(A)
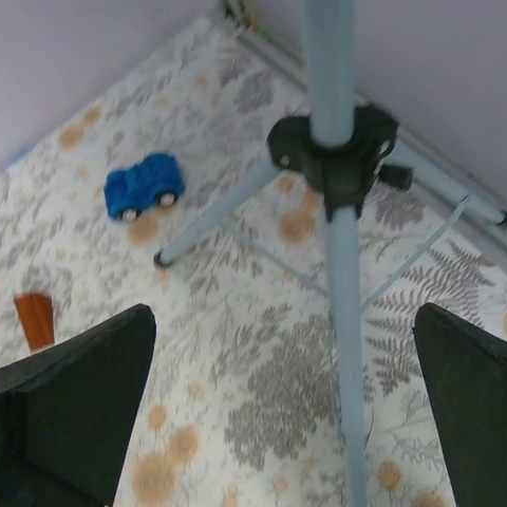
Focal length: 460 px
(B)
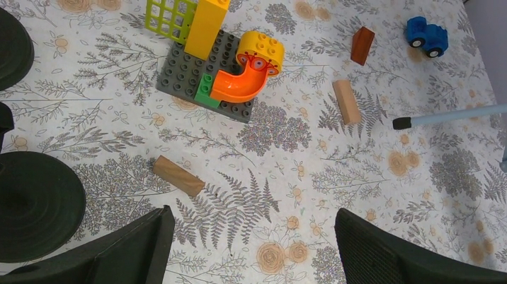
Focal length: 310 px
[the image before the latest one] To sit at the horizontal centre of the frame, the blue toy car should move right.
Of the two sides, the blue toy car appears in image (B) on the right.
